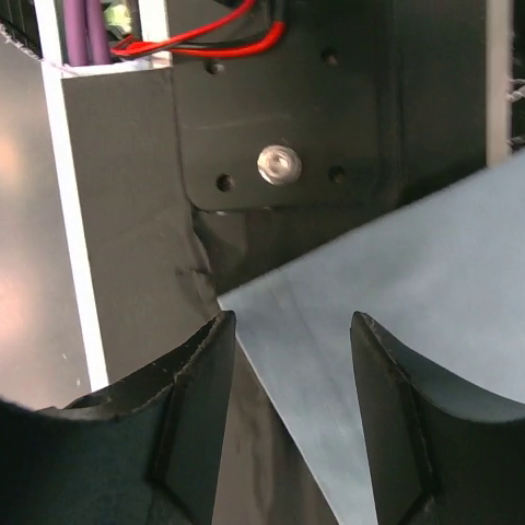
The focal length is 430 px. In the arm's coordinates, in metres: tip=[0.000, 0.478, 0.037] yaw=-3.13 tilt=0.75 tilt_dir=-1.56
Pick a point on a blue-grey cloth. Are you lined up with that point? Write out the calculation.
Blue-grey cloth: at (506, 276)
Going straight down, the gripper lands at: (292, 310)
Offset right in the picture: about 0.086 m
Offset up in the picture: about 0.012 m
Picture right, in the arm's axes = (cos(yaw), sin(yaw)) = (cos(-3.13), sin(-3.13)) = (-1.000, -0.012)
Picture up, in the arm's axes = (-sin(yaw), cos(yaw)) = (0.012, -1.000)
Move = offset right * picture right + offset up * picture up = 0.086 * (-1.000, -0.012) + 0.012 * (0.012, -1.000) = (-0.086, -0.013) m
Goal = tip + move = (0.000, 0.478) + (-0.086, -0.013) = (-0.086, 0.465) m
Distance to move = sqrt((-0.086)^2 + (-0.013)^2) = 0.087 m
Lined up (within 0.02 m)? 0.087 >= 0.02, so no
